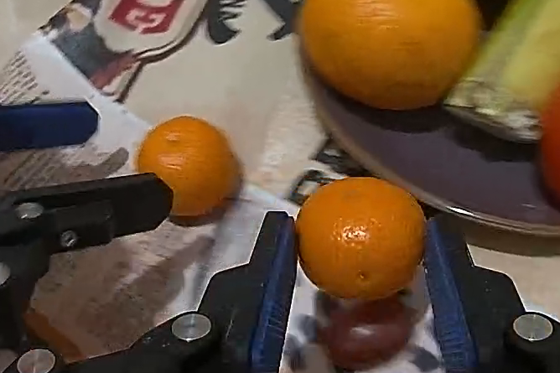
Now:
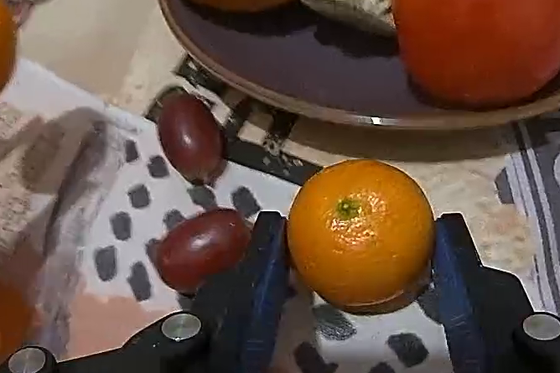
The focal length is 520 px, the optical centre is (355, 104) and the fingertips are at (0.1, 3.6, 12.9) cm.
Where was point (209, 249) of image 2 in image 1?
[380, 339]
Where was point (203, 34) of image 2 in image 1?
[357, 132]
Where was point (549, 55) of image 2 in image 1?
out of view
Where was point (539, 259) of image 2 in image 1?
out of view
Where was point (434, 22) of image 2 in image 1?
out of view
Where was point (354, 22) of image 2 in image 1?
[493, 130]
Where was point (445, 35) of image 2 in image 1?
out of view
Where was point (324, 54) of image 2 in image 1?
[464, 157]
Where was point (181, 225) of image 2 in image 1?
[342, 310]
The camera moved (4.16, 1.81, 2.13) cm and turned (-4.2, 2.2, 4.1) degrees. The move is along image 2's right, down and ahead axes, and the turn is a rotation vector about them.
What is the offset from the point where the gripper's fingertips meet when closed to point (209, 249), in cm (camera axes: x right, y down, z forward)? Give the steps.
Same point in image 1: (380, 339)
Lens distortion: significant, but it mostly cancels in the depth
Without the rotation = (380, 339) rotated by (4.2, -2.2, -4.1) degrees = (374, 293)
Parallax in x = 374 − 209 = 165 px
Pixels from centre = 374 − 355 = 19 px
Depth = (focal length × move right − pixels from centre × move ahead) / parallax = (520 × 4.16 − 19 × 2.13) / 165 = (2163.2 − 40.47) / 165 = 2122.73 / 165 = 12.9 cm
Right of the camera ≈ -3.8 cm
Down from the camera ≈ 3.8 cm
From the fingertips = (right, down, depth) − fingertips = (-3.8, 3.8, 12.9) − (0.1, 3.6, 12.9) = (-3.9, 0.2, 0.0) cm
Between the fingers? maybe
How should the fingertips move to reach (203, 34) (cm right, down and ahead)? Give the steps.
Same point in image 1: (357, 132)
Lens distortion: small
Without the rotation = (357, 132) rotated by (4.2, -2.2, -4.1) degrees = (338, 94)
Parallax in x = 338 − 203 = 135 px
Pixels from centre = 338 − 355 = -17 px
Depth = (focal length × move right − pixels from centre × move ahead) / parallax = (520 × 4.16 − (-17) × 2.13) / 135 = (2163.2 − (-36.21)) / 135 = 2199.41 / 135 = 16.3 cm
Right of the camera ≈ -4.9 cm
Down from the camera ≈ -2.3 cm
From the fingertips = (right, down, depth) − fingertips = (-4.9, -2.3, 16.3) − (0.1, 3.6, 12.9) = (-5.0, -5.9, 3.4) cm
Between the fingers? no
